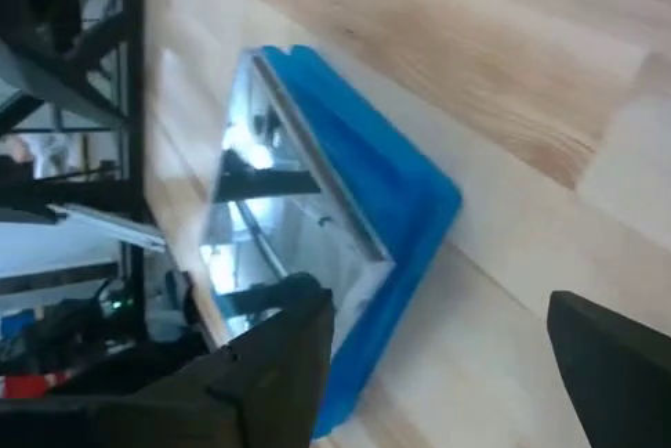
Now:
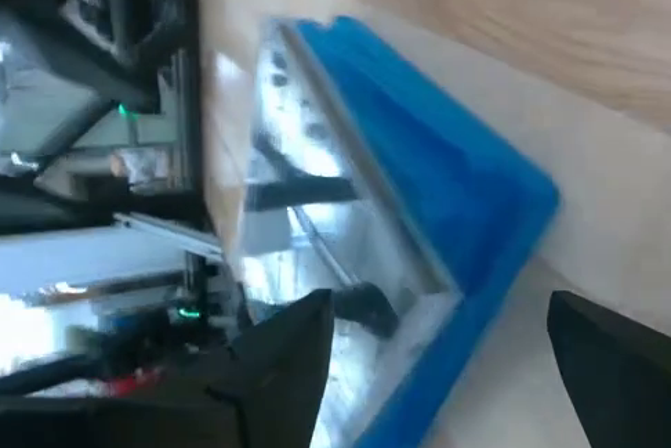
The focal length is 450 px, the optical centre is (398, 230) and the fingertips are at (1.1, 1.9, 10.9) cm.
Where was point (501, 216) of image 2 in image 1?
[422, 211]
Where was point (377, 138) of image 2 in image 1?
[329, 147]
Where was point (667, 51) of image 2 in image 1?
[523, 109]
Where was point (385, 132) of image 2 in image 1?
[335, 143]
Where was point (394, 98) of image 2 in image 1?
[346, 120]
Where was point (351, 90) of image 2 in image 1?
[306, 108]
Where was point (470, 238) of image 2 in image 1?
[401, 225]
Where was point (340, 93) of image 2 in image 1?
[299, 109]
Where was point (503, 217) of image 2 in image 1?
[423, 212]
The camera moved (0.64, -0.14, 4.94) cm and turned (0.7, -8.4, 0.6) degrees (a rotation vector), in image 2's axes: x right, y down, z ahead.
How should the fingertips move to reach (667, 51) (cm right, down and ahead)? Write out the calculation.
In image 1: (523, 109)
Lens distortion: small
Without the rotation = (523, 109) rotated by (-0.7, 8.4, -0.6) degrees = (596, 107)
Parallax in x = 596 − 667 = -71 px
Pixels from centre = 596 − 398 = 198 px
Depth = (focal length × move right − pixels from centre × move ahead) / parallax = (450 × 0.64 − 198 × 4.94) / (-71) = (288 − 978.12) / (-71) = -690.12 / (-71) = 9.7 cm
Right of the camera = (x − centre x) × depth / focal length = (667 − 398) × 9.7 / 450 = 5.8 cm
Down from the camera = (y − centre y) × depth / focal length = (51 − 230) × 9.7 / 450 = -3.9 cm
Offset = (right, down, depth) − fingertips = (5.8, -3.9, 9.7) − (1.1, 1.9, 10.9) = (4.7, -5.8, -1.2) cm
Between the fingers? no
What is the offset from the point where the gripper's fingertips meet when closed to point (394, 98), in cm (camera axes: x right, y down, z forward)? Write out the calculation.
In image 1: (346, 120)
Lens distortion: small
Without the rotation = (346, 120) rotated by (-0.7, 8.4, -0.6) degrees = (411, 127)
Parallax in y = 127 − 98 = 29 px
Pixels from centre = 127 − 230 = -103 px
Depth = (focal length × move down − pixels from centre × move ahead) / parallax = (450 × (-0.14) − (-103) × 4.94) / 29 = (-63 − (-508.82)) / 29 = 445.82 / 29 = 15.4 cm
Right of the camera = (x − centre x) × depth / focal length = (394 − 398) × 15.4 / 450 = -0.1 cm
Down from the camera = (y − centre y) × depth / focal length = (98 − 230) × 15.4 / 450 = -4.5 cm
Offset = (right, down, depth) − fingertips = (-0.1, -4.5, 15.4) − (1.1, 1.9, 10.9) = (-1.2, -6.4, 4.5) cm
Between the fingers? no
